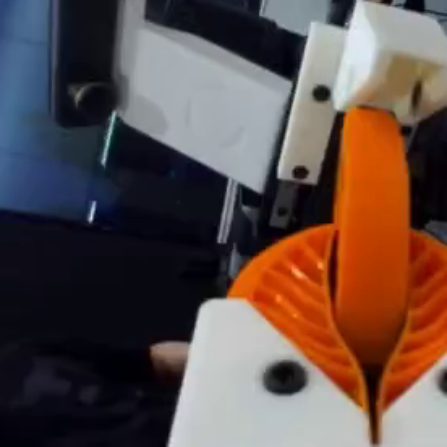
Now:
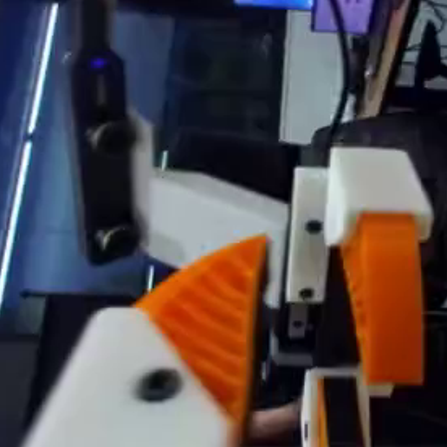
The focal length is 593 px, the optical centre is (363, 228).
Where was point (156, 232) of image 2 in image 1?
[136, 95]
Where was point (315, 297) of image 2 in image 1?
[308, 177]
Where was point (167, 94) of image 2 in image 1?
hidden
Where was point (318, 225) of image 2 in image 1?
[327, 92]
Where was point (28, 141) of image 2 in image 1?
out of view
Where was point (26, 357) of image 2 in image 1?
out of view
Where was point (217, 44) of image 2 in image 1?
out of view
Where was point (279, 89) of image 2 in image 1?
hidden
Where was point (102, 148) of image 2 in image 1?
out of view
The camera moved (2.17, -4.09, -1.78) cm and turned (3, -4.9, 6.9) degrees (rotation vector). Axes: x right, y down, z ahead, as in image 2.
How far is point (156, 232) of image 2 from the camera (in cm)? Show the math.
Match in image 1: (136, 95)
Lens distortion: small
Corrected for the turn = (136, 95) rotated by (-3, 4.9, -6.9) degrees = (182, 155)
Parallax in y = 155 - 232 = -77 px
Pixels from centre = 155 - 228 = -73 px
Depth = (focal length * move down - pixels from centre * move ahead) / parallax = (593 * (-4.09) - (-73) * (-1.78)) / (-77) = (-2425.37 - 129.94) / (-77) = -2555.31 / (-77) = 33.2 cm
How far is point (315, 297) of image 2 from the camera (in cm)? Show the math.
Match in image 1: (308, 177)
Lens distortion: small
Corrected for the turn = (308, 177) rotated by (-3, 4.9, -6.9) degrees = (355, 212)
Parallax in y = 212 - 297 = -85 px
Pixels from centre = 212 - 228 = -16 px
Depth = (focal length * move down - pixels from centre * move ahead) / parallax = (593 * (-4.09) - (-16) * (-1.78)) / (-85) = (-2425.37 - 28.48) / (-85) = -2453.85 / (-85) = 28.9 cm
